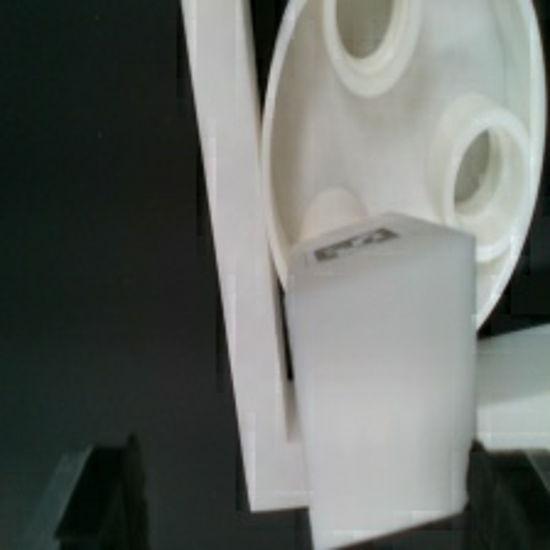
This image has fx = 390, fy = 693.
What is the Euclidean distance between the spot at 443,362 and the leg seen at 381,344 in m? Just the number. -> 0.012
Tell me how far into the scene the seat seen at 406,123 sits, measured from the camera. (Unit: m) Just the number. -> 0.163
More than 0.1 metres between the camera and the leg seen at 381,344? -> no
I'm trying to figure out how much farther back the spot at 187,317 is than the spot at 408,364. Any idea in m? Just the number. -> 0.110
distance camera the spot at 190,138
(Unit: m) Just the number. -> 0.169
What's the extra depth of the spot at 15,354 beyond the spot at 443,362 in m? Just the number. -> 0.115
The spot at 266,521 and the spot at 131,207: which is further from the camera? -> spot at 266,521
